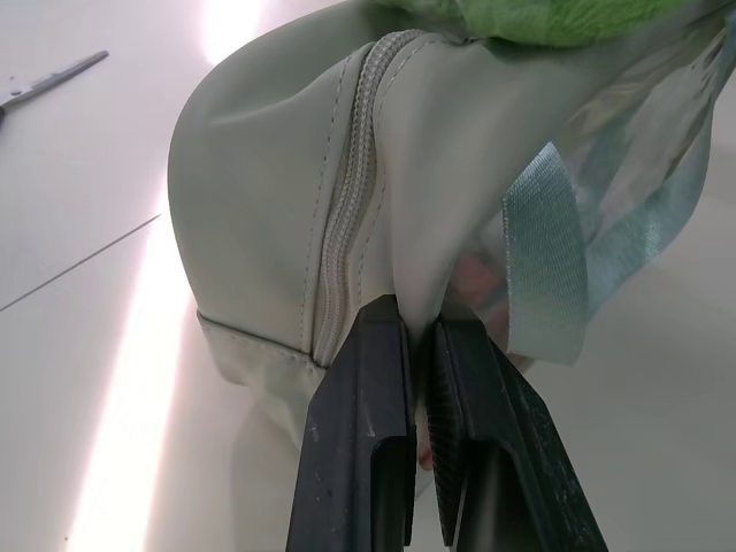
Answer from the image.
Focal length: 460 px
> Please identify which of the spot at pixel (132, 334) and the spot at pixel (478, 202) is nearest the camera. Tell me briefly.
Closer: the spot at pixel (478, 202)
> Please identify which of the spot at pixel (6, 251) and the zipper track at pixel (352, 194) is nearest the camera. Tell me briefly.
Closer: the zipper track at pixel (352, 194)
> Please identify which of the light blue strap at pixel (541, 265) and the spot at pixel (683, 140) is nearest the camera. Tell me briefly.
Closer: the light blue strap at pixel (541, 265)
> Please identify which of the spot at pixel (366, 221) and the spot at pixel (115, 236) is nearest the camera. Tell me briefly.
Closer: the spot at pixel (366, 221)
